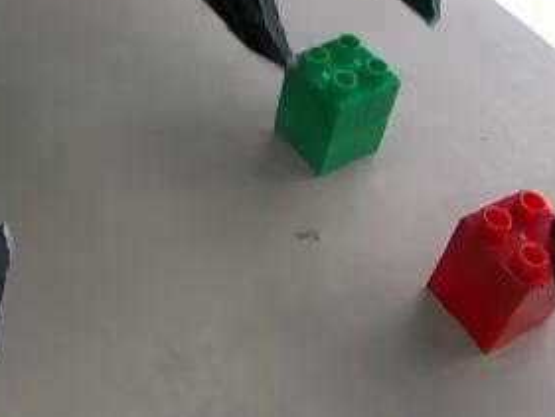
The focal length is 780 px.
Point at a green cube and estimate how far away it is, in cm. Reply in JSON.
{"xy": [338, 93], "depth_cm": 27.8}
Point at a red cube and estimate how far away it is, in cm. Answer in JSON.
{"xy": [492, 275], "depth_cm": 23.9}
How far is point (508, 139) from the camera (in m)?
0.324
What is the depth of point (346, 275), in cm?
26.8
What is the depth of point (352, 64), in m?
0.293
